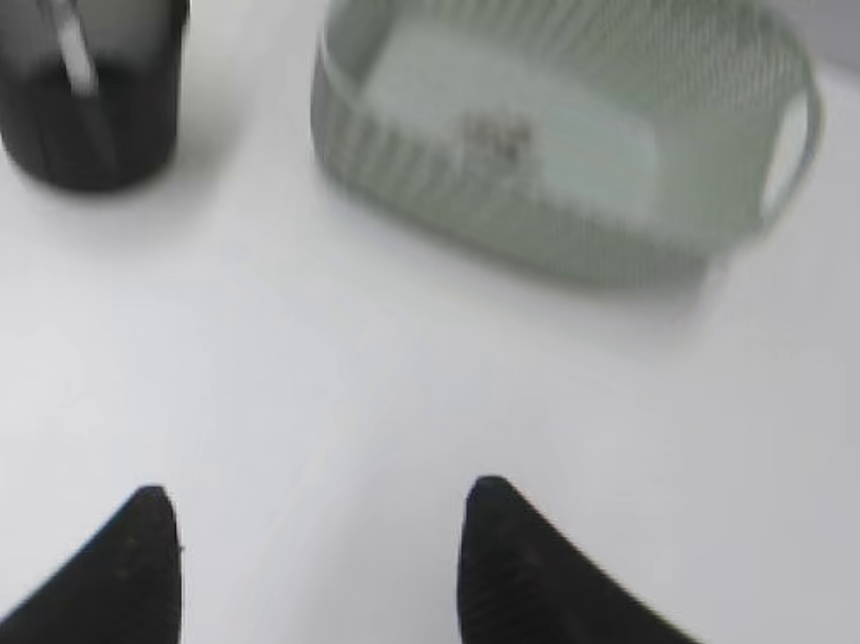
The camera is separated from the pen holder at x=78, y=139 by 330 millimetres.
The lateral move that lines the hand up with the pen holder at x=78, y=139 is 92 millimetres to the left.
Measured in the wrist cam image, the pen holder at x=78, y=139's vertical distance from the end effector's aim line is 21 millimetres up.
